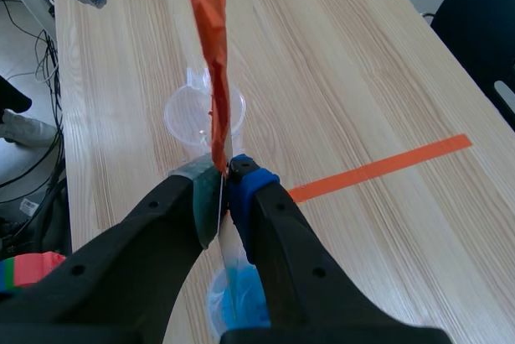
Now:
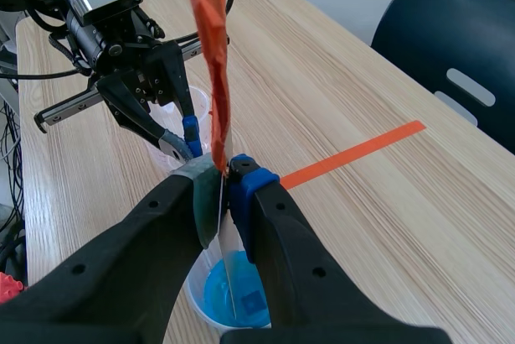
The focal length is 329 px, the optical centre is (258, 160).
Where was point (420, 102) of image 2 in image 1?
[473, 112]
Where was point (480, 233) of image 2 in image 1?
[497, 274]
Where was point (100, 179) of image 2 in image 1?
[134, 160]
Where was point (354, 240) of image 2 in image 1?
[369, 261]
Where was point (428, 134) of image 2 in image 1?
[472, 153]
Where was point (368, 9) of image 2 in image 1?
out of view
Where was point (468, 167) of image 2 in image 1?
[505, 199]
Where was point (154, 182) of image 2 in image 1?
hidden
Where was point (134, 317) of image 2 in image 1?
on the gripper
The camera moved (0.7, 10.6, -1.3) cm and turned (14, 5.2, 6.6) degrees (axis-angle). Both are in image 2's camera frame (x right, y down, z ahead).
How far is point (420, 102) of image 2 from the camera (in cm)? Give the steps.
Same point in image 1: (473, 112)
Lens distortion: small
Without the rotation = (473, 112) rotated by (-14, -5.2, -6.6) degrees = (428, 172)
Parallax in y = 172 - 102 = 70 px
Pixels from centre = 172 - 160 = 12 px
Depth = (focal length * move down - pixels from centre * move ahead) / parallax = (329 * 10.6 - 12 * (-1.3)) / 70 = (3487.4 - (-15.6)) / 70 = 3503 / 70 = 50.0 cm
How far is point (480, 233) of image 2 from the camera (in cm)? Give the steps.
Same point in image 1: (497, 274)
Lens distortion: small
Without the rotation = (497, 274) rotated by (-14, -5.2, -6.6) degrees = (493, 333)
Parallax in y = 333 - 233 = 100 px
Pixels from centre = 333 - 160 = 173 px
Depth = (focal length * move down - pixels from centre * move ahead) / parallax = (329 * 10.6 - 173 * (-1.3)) / 100 = (3487.4 - (-224.9)) / 100 = 3712.3 / 100 = 37.1 cm
